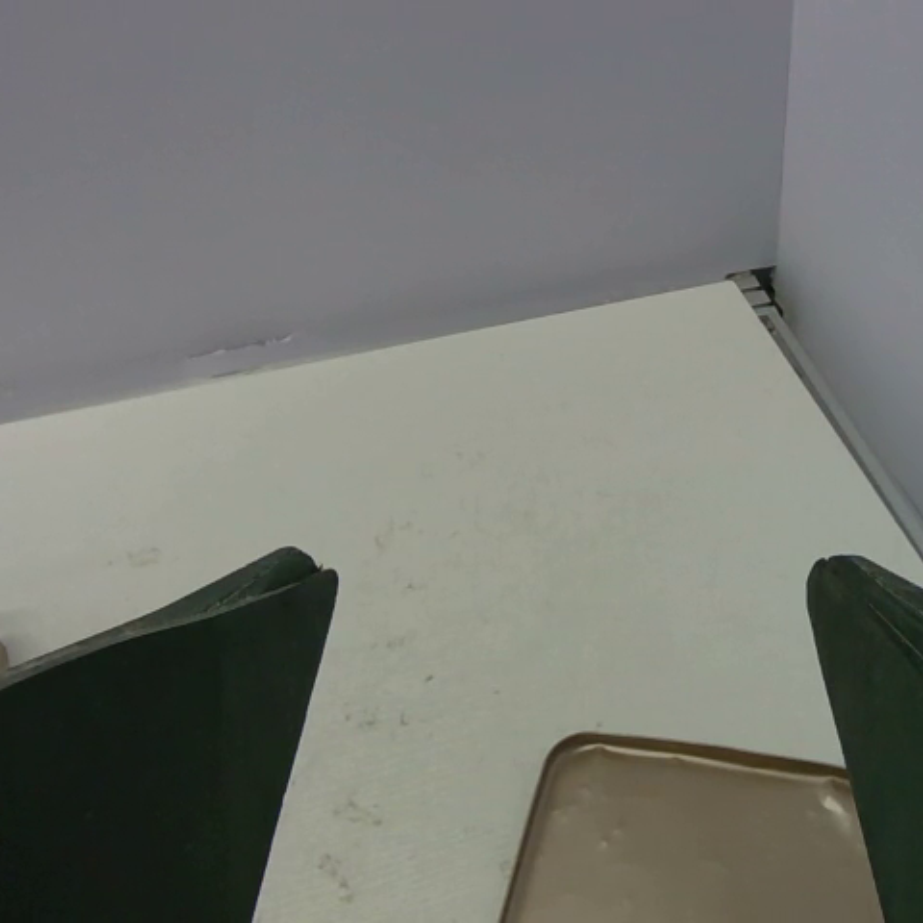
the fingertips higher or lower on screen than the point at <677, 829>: Higher.
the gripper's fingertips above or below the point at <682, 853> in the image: Above.
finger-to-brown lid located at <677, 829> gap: 31.2 cm.
